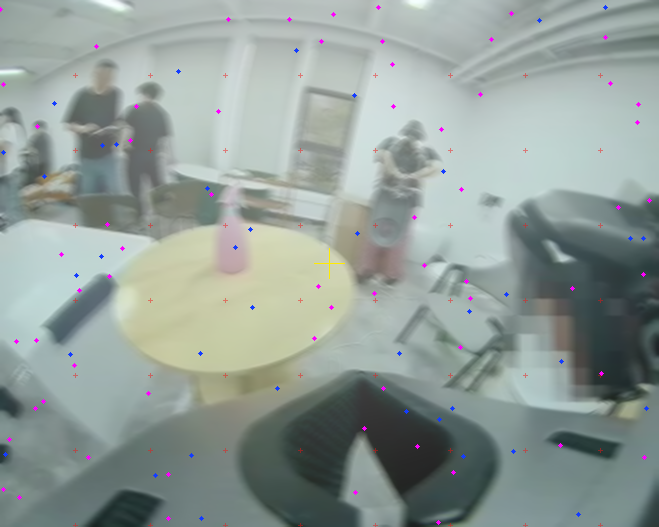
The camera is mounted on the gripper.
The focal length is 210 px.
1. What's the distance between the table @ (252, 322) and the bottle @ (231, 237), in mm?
191 mm
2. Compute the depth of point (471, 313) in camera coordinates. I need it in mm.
953 mm
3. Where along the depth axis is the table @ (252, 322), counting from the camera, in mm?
359 mm
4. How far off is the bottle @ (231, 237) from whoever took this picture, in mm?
438 mm
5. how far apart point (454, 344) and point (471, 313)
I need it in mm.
495 mm
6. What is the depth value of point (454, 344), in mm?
1303 mm
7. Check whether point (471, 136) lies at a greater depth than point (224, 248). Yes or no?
Yes
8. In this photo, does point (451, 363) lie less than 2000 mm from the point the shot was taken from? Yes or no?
Yes
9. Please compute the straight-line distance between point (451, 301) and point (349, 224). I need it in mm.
1098 mm
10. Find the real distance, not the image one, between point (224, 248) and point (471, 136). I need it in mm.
2948 mm
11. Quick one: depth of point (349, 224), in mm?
1849 mm
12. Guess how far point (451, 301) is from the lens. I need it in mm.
1026 mm
